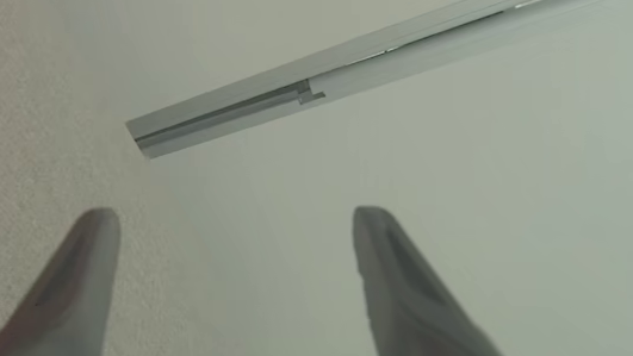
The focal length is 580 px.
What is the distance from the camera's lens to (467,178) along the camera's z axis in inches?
33.10

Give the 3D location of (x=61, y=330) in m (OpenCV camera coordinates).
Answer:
(-0.034, 0.021, 0.075)

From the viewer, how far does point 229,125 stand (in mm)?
766

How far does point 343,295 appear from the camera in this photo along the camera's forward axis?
934 millimetres

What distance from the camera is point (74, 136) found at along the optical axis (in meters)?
0.325

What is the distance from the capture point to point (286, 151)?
79.6cm

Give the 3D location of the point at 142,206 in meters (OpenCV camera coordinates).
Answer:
(-0.124, 0.020, 0.403)

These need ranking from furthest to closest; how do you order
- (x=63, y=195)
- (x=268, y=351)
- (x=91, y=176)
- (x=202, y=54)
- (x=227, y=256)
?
(x=268, y=351) > (x=227, y=256) > (x=202, y=54) > (x=91, y=176) > (x=63, y=195)

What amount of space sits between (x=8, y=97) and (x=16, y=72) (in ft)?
0.072

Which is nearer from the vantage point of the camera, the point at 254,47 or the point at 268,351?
the point at 254,47

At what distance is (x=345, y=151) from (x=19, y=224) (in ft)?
1.944

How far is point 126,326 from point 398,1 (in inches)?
20.57

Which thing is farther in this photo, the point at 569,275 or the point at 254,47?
the point at 569,275

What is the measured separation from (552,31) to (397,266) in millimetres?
736

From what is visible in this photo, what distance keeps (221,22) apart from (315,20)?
0.365 feet

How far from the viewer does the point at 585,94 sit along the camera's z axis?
79.0 cm

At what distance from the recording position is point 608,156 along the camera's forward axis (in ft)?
2.747

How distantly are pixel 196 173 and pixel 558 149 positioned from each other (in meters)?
0.491

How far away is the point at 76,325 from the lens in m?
0.078

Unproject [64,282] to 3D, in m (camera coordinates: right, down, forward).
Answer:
(-0.037, 0.016, 0.083)

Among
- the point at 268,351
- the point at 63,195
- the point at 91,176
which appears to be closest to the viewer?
the point at 63,195

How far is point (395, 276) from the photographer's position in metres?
0.089

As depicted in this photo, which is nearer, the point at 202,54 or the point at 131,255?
the point at 131,255
